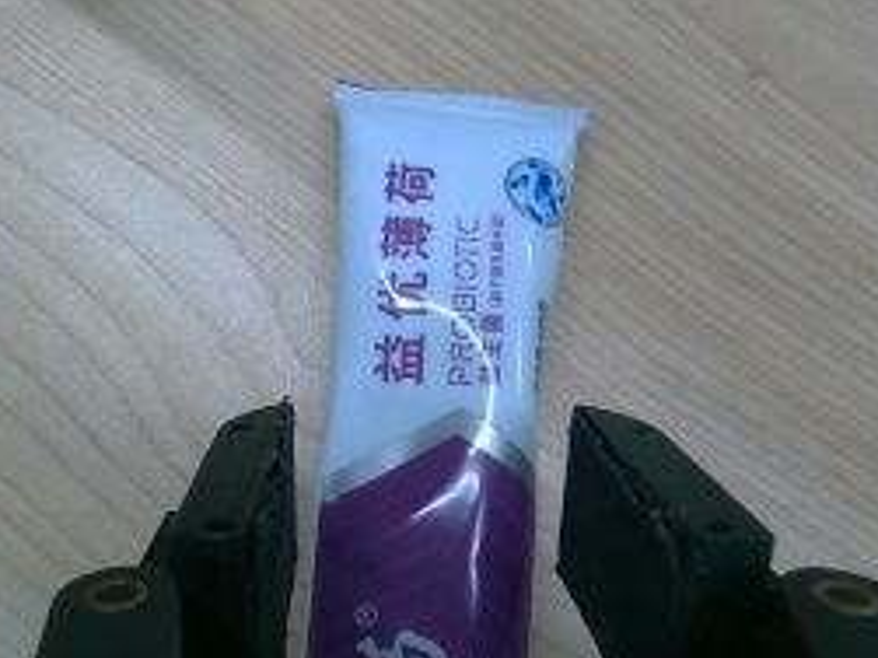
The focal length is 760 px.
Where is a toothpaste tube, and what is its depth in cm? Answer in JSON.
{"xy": [456, 162], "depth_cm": 12.8}
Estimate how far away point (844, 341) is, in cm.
13.7
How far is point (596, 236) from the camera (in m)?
0.140
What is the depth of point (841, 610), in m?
0.064
